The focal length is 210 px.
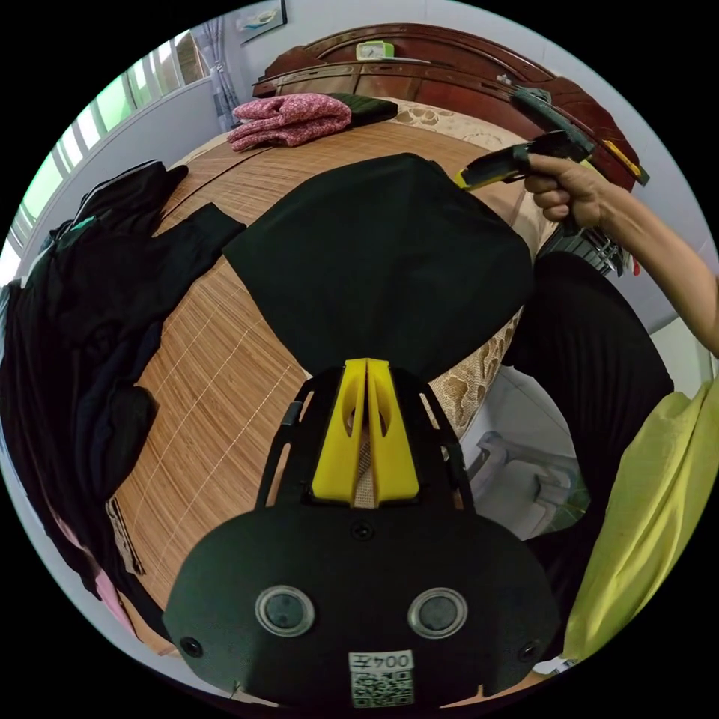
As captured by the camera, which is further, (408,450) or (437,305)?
(437,305)

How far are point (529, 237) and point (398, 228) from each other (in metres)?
0.302

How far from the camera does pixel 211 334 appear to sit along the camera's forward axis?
0.224 m

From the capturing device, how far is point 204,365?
0.212m

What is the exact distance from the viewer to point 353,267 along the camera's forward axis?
19.0cm

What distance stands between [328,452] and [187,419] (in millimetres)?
229

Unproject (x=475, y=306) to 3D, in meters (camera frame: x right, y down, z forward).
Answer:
(0.113, -0.060, 0.188)

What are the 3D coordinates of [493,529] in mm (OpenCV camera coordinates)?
(38, 47, 43)

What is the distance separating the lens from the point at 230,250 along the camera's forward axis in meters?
0.193

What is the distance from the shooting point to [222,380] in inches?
8.12

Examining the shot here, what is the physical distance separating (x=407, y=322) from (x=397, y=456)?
0.448 ft

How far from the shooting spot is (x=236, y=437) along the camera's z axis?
187 millimetres

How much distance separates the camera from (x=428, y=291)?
0.613 ft

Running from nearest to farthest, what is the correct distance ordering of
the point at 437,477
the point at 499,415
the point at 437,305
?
1. the point at 437,477
2. the point at 437,305
3. the point at 499,415

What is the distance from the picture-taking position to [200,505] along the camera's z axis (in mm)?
161

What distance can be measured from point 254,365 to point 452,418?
0.215 m

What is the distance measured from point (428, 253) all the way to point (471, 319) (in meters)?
0.080

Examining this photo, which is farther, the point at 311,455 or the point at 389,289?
the point at 389,289

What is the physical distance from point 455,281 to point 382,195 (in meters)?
0.136

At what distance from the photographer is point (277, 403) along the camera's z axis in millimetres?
197

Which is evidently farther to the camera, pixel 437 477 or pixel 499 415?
pixel 499 415

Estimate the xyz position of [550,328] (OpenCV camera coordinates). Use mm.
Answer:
(317, -64, 268)

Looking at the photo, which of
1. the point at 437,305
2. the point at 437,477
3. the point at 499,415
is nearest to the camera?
the point at 437,477
